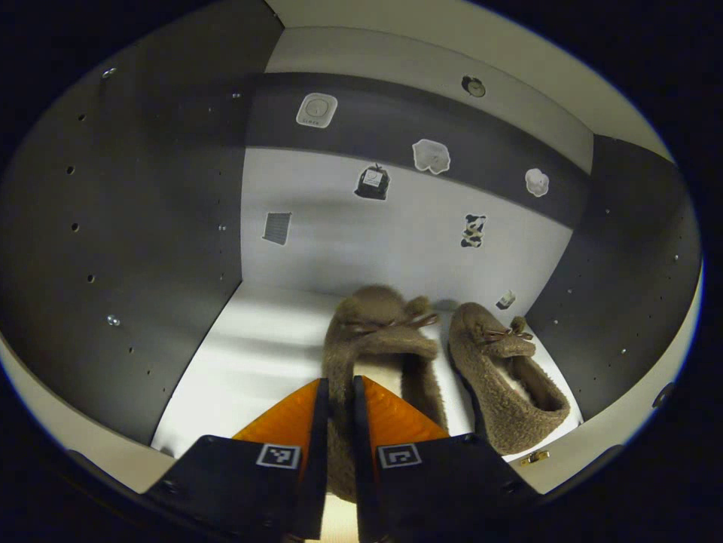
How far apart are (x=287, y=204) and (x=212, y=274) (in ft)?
0.416

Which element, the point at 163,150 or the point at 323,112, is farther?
the point at 323,112

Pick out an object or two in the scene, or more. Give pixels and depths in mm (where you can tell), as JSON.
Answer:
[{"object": "white bottom shelf", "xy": [250, 354], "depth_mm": 217}, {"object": "shoe cabinet", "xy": [122, 226]}, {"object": "held shoe", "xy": [378, 332]}]

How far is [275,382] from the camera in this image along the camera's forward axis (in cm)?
19.8

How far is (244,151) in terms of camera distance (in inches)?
8.66

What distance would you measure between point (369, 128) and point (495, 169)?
0.566 ft

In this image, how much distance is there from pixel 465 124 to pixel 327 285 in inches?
12.21

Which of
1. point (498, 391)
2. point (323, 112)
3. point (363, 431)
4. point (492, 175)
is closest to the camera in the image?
point (363, 431)

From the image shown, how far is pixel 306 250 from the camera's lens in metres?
0.305

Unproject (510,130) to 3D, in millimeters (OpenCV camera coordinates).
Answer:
(205, -211, 222)

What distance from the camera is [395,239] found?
30.7 cm

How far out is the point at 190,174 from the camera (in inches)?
5.46

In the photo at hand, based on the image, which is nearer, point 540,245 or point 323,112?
point 323,112

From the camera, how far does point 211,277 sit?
0.719 ft

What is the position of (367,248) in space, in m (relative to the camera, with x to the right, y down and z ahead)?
(0.009, -0.034, 0.311)

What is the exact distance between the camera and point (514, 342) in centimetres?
19.0

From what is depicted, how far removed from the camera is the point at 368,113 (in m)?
0.215

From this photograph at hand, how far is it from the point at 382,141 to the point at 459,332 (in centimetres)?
26.0
